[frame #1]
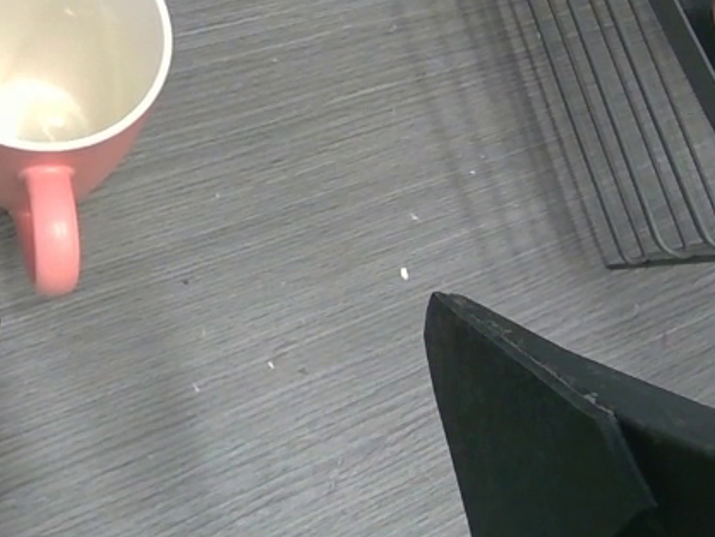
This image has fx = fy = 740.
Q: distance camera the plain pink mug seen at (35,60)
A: 0.279 meters.
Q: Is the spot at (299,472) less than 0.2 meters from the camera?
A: Nope.
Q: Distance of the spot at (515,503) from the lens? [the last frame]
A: 0.113 meters.
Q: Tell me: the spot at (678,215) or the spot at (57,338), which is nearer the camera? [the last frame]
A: The spot at (57,338).
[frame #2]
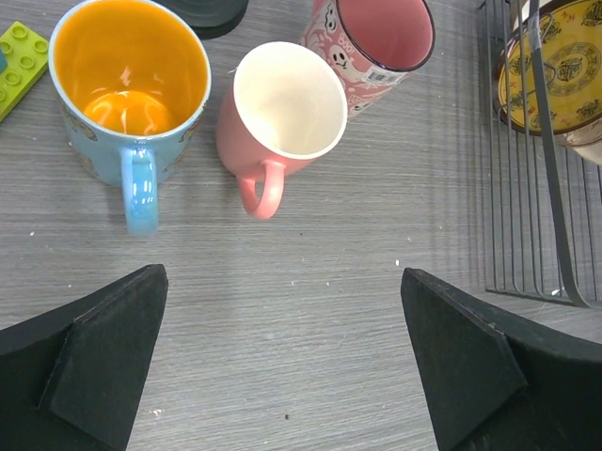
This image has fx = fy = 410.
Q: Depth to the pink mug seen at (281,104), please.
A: 0.327 meters.
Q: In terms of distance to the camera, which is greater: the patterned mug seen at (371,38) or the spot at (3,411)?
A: The patterned mug seen at (371,38).
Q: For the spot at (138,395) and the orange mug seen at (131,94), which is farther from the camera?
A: The orange mug seen at (131,94).
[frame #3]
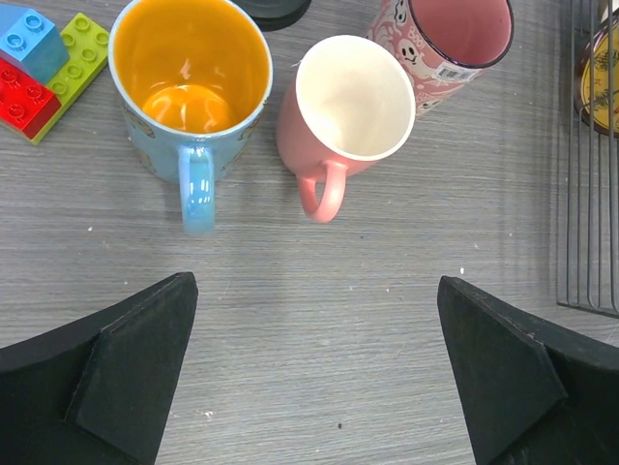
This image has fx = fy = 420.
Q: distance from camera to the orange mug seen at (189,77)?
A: 0.309 meters.
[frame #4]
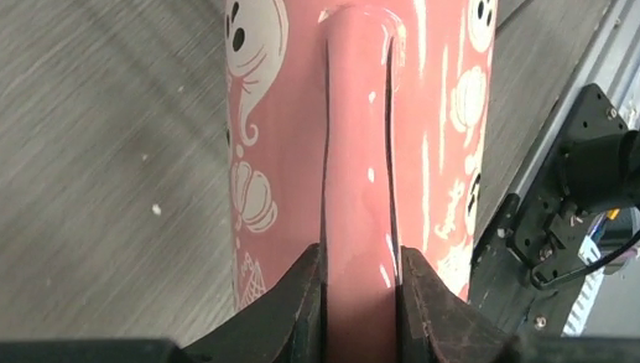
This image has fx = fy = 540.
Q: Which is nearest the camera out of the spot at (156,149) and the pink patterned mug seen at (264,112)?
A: The pink patterned mug seen at (264,112).
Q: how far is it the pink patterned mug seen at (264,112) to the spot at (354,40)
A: 0.034 meters.
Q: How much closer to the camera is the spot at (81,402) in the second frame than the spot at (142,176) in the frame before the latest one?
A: 0.228 meters.
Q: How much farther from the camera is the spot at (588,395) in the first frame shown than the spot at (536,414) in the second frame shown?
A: 0.027 meters.
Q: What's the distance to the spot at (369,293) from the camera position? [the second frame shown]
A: 0.387 meters.
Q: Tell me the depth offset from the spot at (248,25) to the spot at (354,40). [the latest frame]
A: -0.021 meters.
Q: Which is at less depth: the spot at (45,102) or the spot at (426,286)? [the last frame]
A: The spot at (426,286).
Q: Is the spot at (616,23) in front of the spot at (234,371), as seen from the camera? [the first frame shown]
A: Nope.
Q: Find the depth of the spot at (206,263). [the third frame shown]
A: 0.322 meters.
